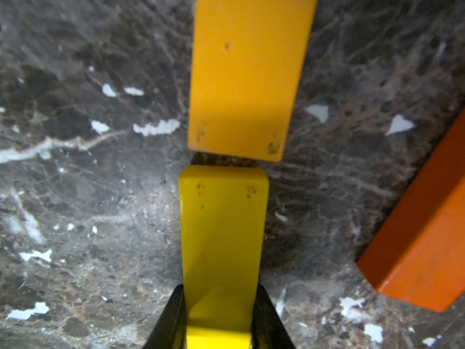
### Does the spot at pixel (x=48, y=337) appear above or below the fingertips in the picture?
below

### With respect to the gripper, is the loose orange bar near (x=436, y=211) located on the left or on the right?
right

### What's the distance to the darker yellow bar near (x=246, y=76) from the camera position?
0.052 m

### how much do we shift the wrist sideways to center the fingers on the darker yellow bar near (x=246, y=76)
right 0.007 m

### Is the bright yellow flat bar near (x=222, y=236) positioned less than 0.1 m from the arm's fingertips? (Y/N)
Y

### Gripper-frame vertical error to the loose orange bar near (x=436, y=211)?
up 0.051 m

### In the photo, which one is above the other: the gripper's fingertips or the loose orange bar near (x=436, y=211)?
the loose orange bar near (x=436, y=211)

